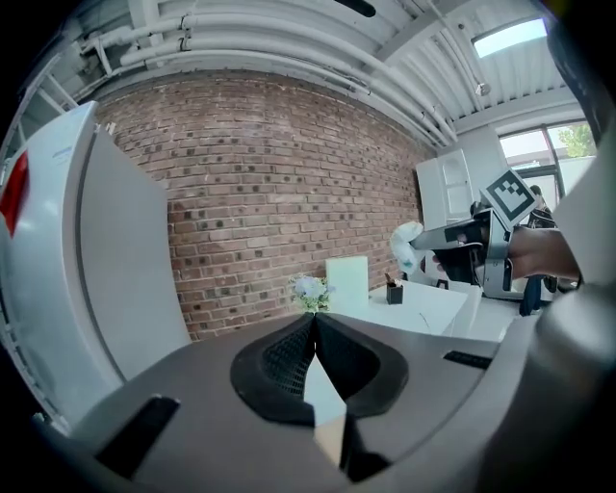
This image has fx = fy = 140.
1. If you measured from the camera, would the point at (x=220, y=301) or the point at (x=319, y=287) be closer?
The point at (x=319, y=287) is in front.
2. How much is the distance from the point at (x=216, y=247) to the point at (x=220, y=301)?
Estimated: 11.2 in.
3. I'd like the distance from the camera to the point at (x=322, y=171).
The point at (x=322, y=171) sits about 35.3 in away.
4. Tell me whether the point at (x=215, y=127) is closer to the camera than the point at (x=414, y=203). Answer yes or no.
Yes.
5. Where along the depth axis is the point at (x=249, y=169), counting from the camera?
Somewhere near 28.1 in.
6. Please verify whether the lens is less than 60 in from the point at (x=216, y=247). Answer yes or no.
Yes.
